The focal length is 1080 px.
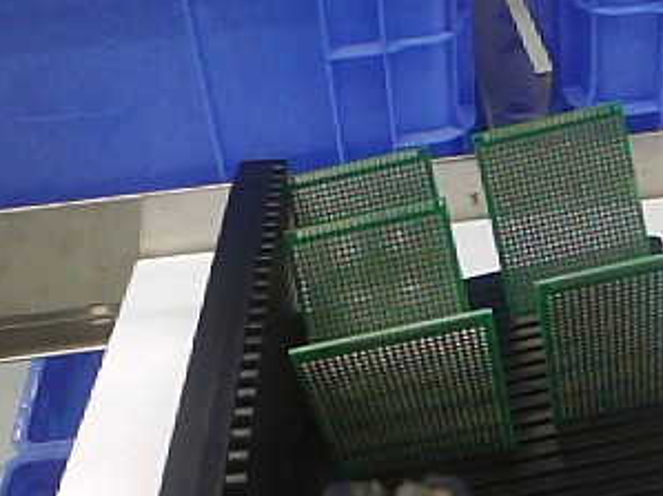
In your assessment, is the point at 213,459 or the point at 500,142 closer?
the point at 213,459

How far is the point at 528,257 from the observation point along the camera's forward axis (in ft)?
1.425

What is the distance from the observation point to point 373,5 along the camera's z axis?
538mm

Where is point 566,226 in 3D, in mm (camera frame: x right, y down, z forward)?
(94, -8, 432)

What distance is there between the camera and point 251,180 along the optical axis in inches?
16.95

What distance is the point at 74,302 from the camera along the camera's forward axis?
616 mm

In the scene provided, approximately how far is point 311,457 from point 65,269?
29.3 cm

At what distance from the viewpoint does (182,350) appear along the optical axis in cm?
50.4

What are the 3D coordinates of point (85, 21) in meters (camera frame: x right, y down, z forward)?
(-0.118, -0.109, 0.540)

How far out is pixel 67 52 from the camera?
0.548 m

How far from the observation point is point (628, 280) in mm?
319

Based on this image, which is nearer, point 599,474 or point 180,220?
point 599,474

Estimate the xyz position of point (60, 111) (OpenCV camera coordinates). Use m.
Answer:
(-0.137, -0.069, 0.567)

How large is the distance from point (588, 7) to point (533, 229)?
17.1 centimetres

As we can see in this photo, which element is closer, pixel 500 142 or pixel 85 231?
pixel 500 142

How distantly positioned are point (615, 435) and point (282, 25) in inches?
11.07

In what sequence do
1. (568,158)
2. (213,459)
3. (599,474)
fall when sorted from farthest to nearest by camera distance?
(568,158), (599,474), (213,459)

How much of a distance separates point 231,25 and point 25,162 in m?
0.134

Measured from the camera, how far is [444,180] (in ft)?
1.902

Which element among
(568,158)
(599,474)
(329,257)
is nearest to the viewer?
(599,474)

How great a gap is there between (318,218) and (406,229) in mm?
62

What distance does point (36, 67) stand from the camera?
0.552m

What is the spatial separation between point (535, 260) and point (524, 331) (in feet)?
0.101
